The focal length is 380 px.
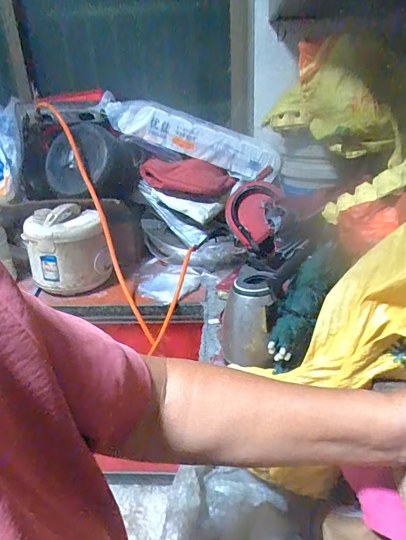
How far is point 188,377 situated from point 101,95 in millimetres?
1257

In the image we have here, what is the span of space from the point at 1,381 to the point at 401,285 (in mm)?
389

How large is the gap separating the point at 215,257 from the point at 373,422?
0.902 meters

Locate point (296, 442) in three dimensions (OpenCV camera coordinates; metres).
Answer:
(0.073, 0.136, 0.303)

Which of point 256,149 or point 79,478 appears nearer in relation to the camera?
point 79,478

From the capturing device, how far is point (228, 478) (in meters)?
0.573

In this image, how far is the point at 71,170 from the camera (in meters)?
1.169

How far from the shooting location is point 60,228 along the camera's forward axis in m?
1.088

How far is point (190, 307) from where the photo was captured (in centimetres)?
110.6

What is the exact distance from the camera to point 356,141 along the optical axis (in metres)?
1.032

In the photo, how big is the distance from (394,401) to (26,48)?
1.771 meters

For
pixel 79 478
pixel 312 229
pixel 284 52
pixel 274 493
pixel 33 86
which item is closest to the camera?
pixel 79 478

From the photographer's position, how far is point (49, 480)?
0.253 metres

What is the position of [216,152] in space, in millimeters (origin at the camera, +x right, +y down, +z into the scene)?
(45, -389, 1266)

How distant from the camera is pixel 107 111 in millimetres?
1282

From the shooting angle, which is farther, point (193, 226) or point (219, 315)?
point (193, 226)

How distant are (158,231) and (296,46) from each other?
70.6 cm

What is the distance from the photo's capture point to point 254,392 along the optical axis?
0.321 metres

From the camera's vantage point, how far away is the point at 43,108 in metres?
1.172

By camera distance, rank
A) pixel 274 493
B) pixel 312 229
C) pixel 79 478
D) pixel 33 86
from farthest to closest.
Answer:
pixel 33 86 > pixel 312 229 > pixel 274 493 > pixel 79 478

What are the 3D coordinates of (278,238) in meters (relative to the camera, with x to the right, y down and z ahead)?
(0.167, -0.070, 0.851)

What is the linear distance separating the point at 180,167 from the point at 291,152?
367 millimetres
